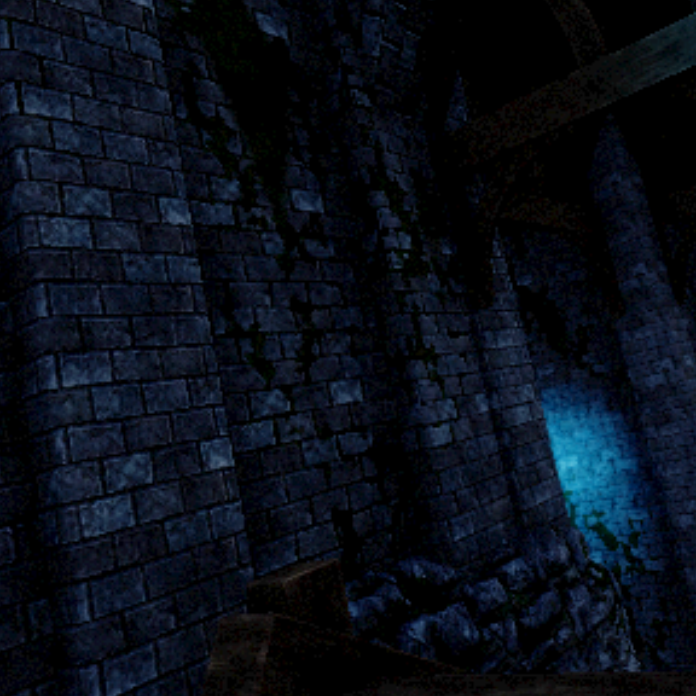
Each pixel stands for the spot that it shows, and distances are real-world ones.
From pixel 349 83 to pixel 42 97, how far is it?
9.45ft

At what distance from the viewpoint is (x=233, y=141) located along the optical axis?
579 centimetres

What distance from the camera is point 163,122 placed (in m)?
4.98

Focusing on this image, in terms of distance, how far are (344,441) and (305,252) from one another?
1.47m

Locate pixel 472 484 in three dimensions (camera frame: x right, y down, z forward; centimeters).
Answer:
(106, 111, 645)

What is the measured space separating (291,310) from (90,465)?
206 centimetres

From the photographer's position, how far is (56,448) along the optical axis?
4099 mm

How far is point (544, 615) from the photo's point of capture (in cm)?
621

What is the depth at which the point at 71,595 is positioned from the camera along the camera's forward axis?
13.3 ft

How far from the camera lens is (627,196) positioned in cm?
1127

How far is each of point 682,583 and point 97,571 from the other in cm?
992

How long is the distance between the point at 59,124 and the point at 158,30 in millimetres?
1476

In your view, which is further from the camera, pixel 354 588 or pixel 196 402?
pixel 354 588

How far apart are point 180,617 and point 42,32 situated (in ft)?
10.8

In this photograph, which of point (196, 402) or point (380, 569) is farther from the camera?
point (380, 569)

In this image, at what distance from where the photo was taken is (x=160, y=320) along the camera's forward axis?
4.64 meters

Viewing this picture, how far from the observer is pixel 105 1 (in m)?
4.87

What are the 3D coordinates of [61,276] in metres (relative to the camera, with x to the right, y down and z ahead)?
(-1.45, -0.39, 4.27)

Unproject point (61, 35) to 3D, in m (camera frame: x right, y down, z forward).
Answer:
(-1.61, -1.81, 4.59)

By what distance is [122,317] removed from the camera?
4465mm
